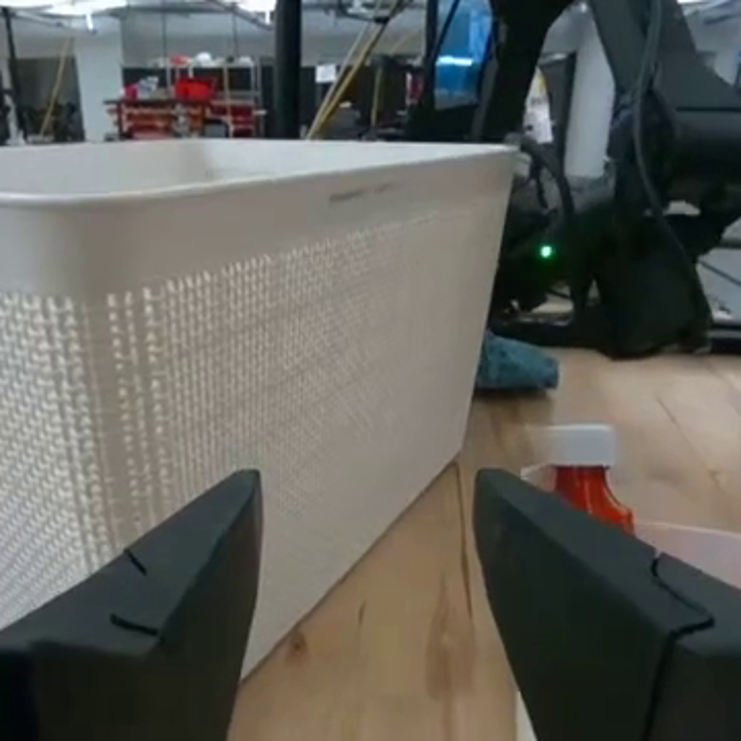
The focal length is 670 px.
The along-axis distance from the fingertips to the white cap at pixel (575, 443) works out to 17.1 centimetres.
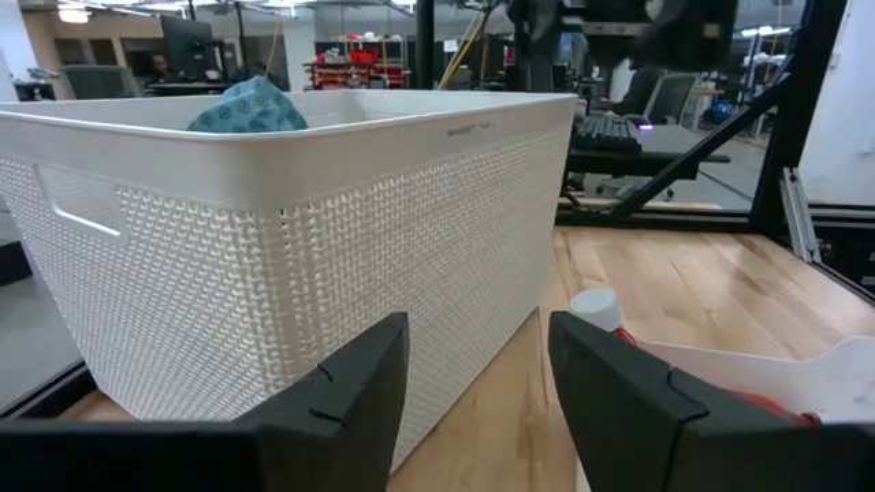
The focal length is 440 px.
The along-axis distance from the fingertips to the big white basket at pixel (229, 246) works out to 5.9 centimetres.
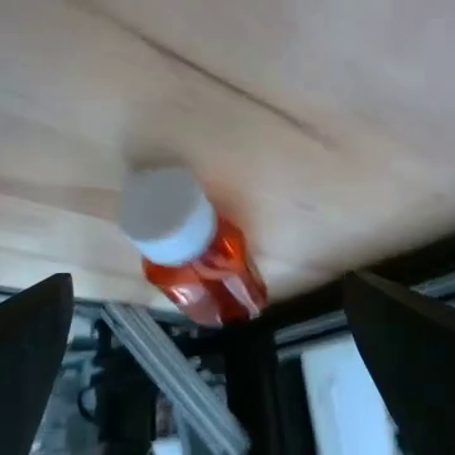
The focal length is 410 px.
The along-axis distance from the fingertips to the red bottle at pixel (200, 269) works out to 4.6 centimetres.
